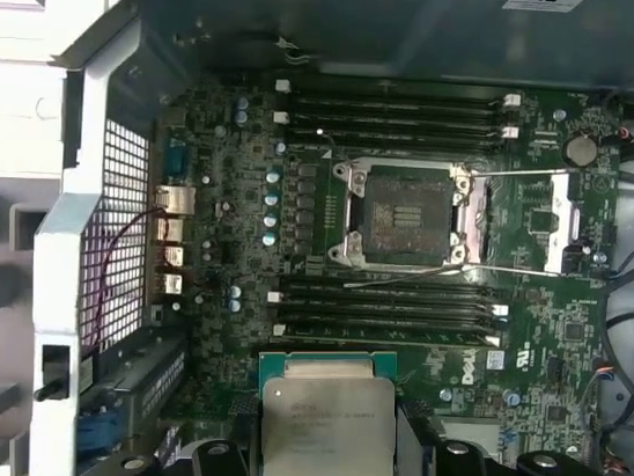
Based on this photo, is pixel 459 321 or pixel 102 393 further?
pixel 459 321

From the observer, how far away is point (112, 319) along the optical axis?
0.744 feet

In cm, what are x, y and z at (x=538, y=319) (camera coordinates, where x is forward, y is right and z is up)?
(32.0, 15.3, -5.6)

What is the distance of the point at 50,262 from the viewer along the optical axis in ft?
0.513

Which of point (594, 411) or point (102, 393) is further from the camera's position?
point (594, 411)

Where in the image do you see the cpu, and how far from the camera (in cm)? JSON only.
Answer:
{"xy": [327, 437], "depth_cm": 14.4}

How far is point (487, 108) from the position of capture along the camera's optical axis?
310mm

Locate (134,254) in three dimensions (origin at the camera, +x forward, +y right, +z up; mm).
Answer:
(254, -103, -9)

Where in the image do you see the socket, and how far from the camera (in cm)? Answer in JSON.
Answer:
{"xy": [406, 215], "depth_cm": 31.1}

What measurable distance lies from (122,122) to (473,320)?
0.816 ft

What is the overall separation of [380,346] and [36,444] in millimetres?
208

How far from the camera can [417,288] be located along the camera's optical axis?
0.313 m

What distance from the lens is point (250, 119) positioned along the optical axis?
308mm

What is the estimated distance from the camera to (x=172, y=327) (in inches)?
11.85

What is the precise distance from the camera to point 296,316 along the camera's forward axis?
0.309m

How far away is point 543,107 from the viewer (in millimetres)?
315

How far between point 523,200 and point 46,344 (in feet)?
0.959

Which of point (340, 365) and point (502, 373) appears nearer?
point (340, 365)

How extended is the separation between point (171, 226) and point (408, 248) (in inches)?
6.13
